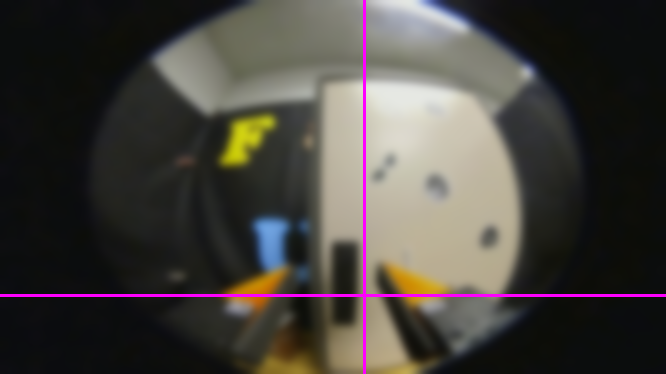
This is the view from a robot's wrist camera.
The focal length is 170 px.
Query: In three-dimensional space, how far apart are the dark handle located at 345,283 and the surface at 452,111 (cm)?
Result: 35.6
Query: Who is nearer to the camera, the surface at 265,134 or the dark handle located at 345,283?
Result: dark handle located at 345,283
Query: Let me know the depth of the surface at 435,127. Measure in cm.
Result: 21.2
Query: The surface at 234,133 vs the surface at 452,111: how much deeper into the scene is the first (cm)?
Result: 51.7
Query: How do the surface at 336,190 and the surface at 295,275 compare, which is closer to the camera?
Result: surface at 295,275
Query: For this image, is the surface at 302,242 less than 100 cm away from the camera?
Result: yes
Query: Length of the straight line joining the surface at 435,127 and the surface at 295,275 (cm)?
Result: 29.5
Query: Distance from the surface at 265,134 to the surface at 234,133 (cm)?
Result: 20.4
